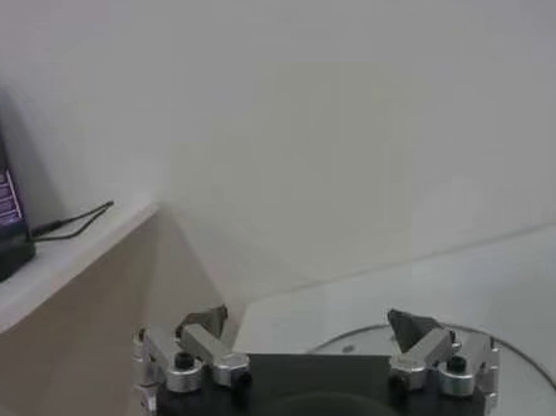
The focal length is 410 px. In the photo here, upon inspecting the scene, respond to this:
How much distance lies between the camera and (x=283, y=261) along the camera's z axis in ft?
2.146

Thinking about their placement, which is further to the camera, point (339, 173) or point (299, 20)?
point (339, 173)

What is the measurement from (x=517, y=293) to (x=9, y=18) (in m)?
0.766

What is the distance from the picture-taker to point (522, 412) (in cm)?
33.0

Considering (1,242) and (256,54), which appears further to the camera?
(256,54)

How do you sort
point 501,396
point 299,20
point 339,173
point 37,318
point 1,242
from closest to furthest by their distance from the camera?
point 501,396 → point 1,242 → point 299,20 → point 339,173 → point 37,318

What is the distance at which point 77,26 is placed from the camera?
1.923 ft

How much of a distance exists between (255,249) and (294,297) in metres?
0.096

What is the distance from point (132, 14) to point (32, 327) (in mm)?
564

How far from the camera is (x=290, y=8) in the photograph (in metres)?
0.544

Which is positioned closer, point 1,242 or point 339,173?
point 1,242

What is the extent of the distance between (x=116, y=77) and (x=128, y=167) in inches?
5.16

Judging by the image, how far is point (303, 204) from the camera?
0.623 m

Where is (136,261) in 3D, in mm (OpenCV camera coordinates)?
(-233, 88, 686)

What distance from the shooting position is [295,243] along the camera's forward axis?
0.643m

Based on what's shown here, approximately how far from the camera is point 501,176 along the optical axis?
57.3 centimetres

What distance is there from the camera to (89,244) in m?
0.483

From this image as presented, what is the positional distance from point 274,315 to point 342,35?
400 millimetres

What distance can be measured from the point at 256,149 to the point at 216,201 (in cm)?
10.2

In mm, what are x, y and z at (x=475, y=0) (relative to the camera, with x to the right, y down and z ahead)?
(249, -262, 513)

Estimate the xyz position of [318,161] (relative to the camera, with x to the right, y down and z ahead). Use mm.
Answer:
(59, -68, 600)

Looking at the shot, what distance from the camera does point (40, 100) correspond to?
0.624 m

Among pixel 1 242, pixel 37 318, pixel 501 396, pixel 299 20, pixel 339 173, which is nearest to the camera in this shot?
pixel 501 396
